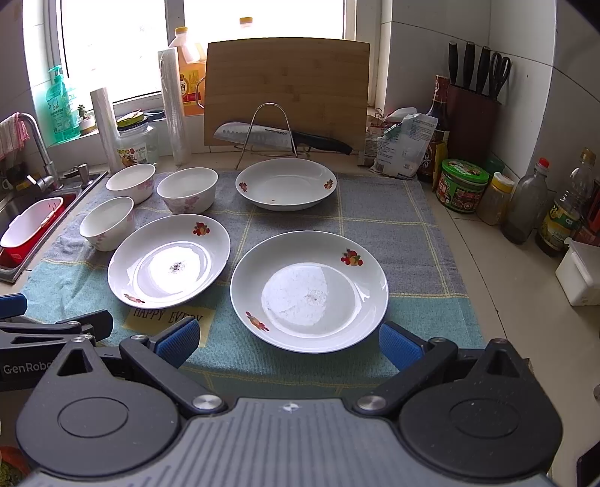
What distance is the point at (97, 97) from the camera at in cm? 49.4 centimetres.
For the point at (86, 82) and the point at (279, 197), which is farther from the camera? The point at (86, 82).
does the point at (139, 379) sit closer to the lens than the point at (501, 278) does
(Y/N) Y.
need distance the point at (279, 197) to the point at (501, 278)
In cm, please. 40.8 centimetres.
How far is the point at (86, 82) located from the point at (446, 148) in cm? 111.8 centimetres.
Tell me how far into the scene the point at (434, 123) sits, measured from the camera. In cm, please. 46.2 centimetres.
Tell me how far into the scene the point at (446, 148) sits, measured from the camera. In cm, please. 50.0 centimetres.
